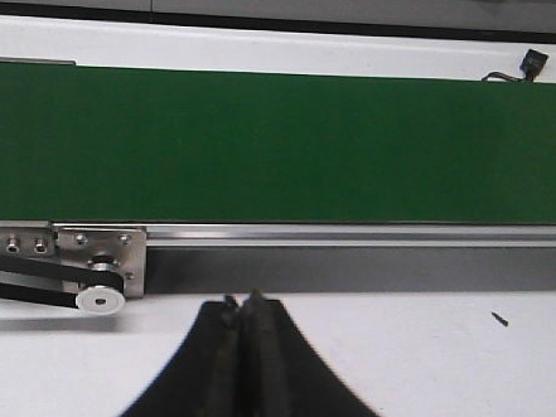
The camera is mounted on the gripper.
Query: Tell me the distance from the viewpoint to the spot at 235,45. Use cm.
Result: Estimated at 60.3cm.
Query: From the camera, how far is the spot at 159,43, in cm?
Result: Somewhere near 58.7cm.
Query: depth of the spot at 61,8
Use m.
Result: I'd estimate 0.593m.
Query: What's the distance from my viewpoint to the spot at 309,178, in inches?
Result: The spot at 309,178 sits about 15.6in away.
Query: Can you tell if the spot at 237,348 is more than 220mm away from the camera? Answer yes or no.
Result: No
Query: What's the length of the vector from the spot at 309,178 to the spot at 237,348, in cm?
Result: I'd say 29.6cm.
